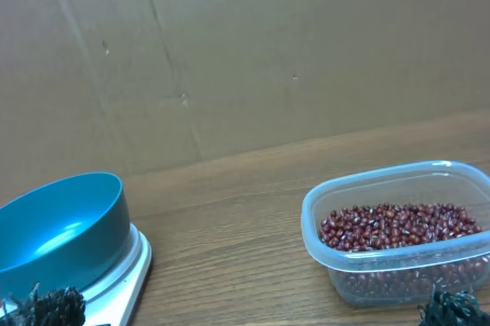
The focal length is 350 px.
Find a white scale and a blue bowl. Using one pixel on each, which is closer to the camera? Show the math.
White scale: at (110, 295), depth ≈ 34.5 cm
Blue bowl: at (67, 212), depth ≈ 43.0 cm
Depths: 34.5 < 43.0
Closer to the camera: white scale
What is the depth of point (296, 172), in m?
0.530
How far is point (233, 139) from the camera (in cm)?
62.9
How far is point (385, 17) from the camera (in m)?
0.525
